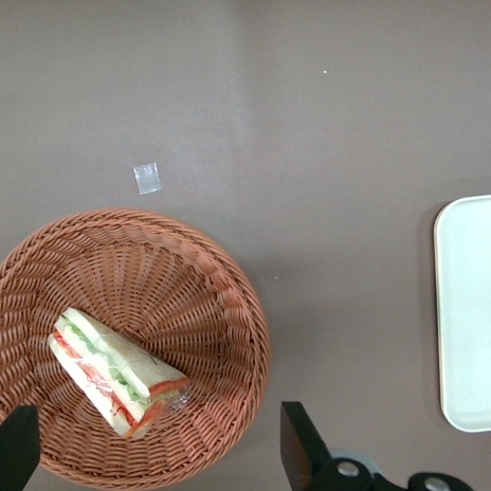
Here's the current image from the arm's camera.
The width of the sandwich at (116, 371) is 3 inches.
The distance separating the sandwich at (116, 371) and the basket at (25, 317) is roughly 6 inches.
